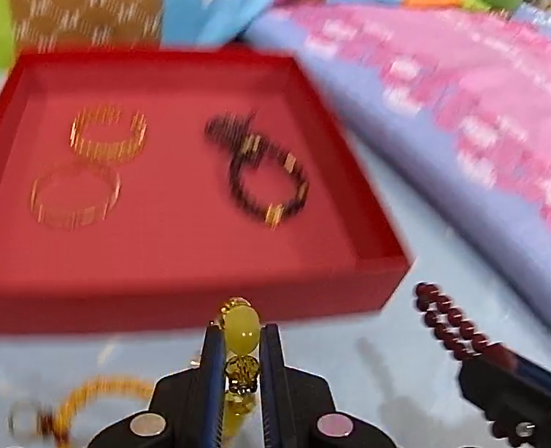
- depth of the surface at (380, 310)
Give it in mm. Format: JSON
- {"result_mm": 264}
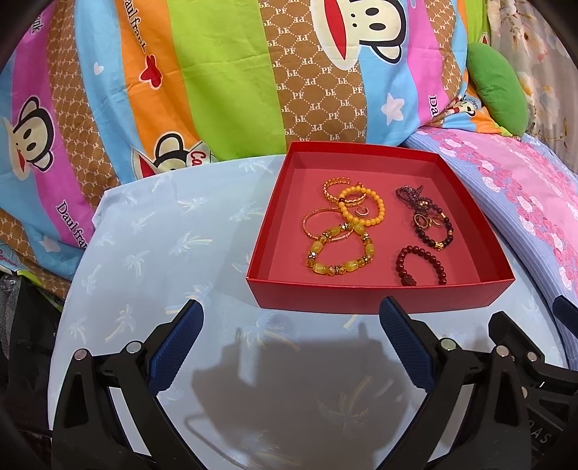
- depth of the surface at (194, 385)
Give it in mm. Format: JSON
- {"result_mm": 143}
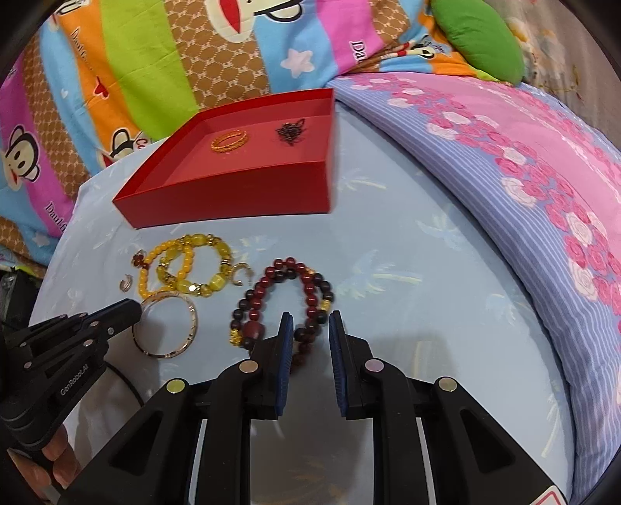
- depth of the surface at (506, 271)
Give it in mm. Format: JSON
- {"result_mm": 138}
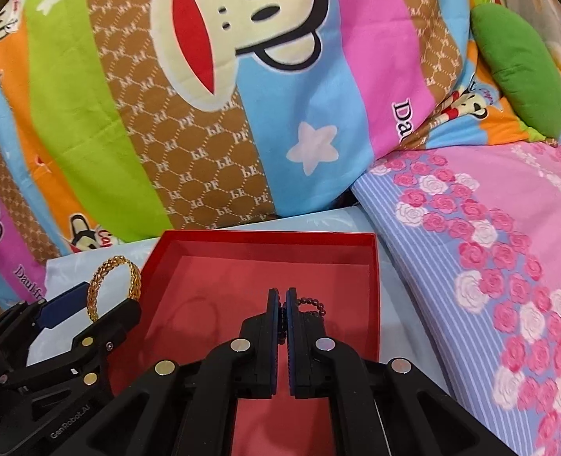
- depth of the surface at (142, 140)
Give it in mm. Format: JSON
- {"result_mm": 240}
